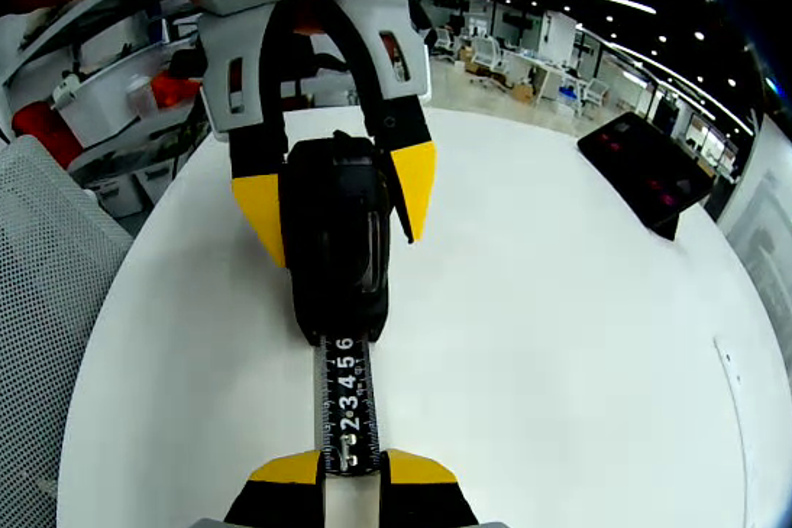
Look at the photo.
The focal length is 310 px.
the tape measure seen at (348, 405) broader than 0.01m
Yep
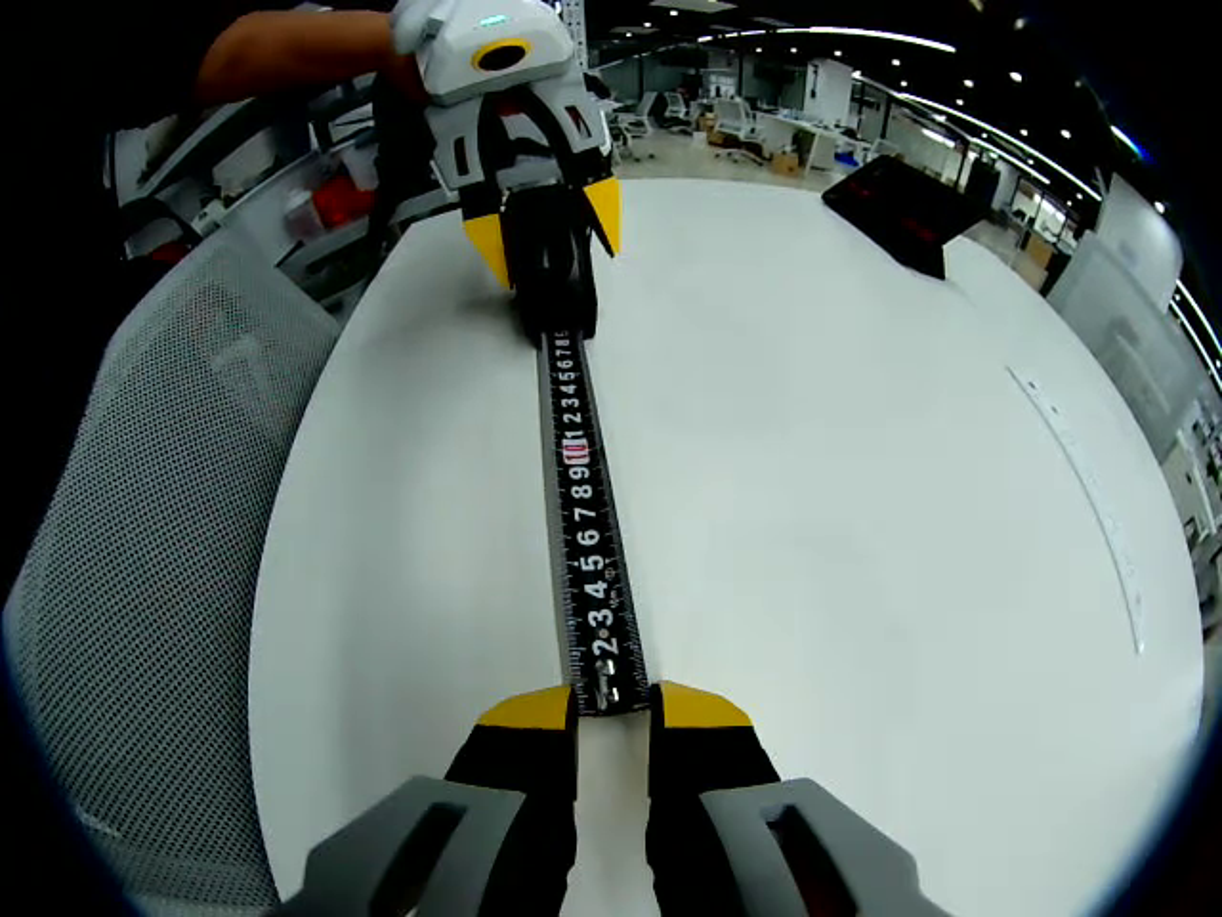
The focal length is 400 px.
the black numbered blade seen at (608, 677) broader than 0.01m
Yep
